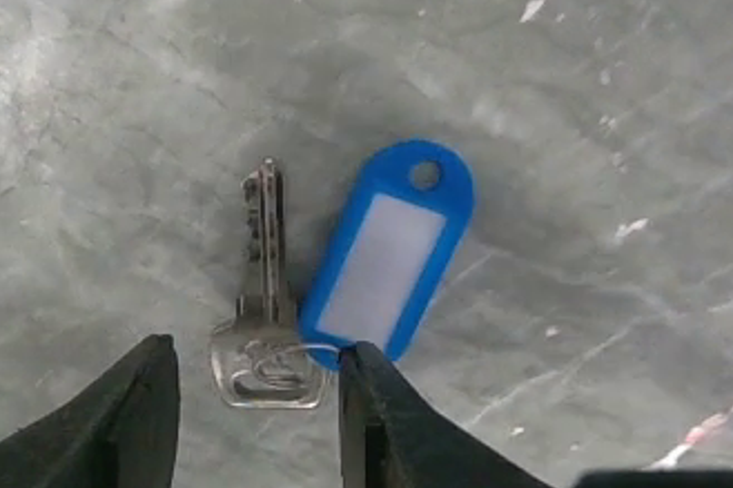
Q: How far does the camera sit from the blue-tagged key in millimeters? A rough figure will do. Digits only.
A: 161
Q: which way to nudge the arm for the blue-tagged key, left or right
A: right
